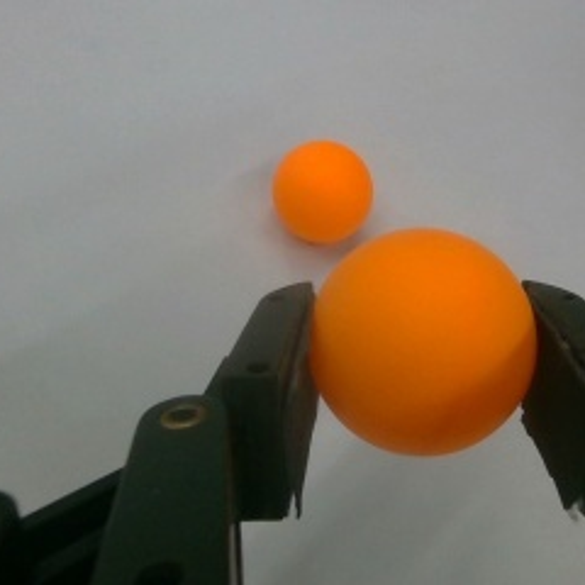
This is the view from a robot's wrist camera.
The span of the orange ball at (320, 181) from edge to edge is 0.04 metres.
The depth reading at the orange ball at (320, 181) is 0.20 metres.
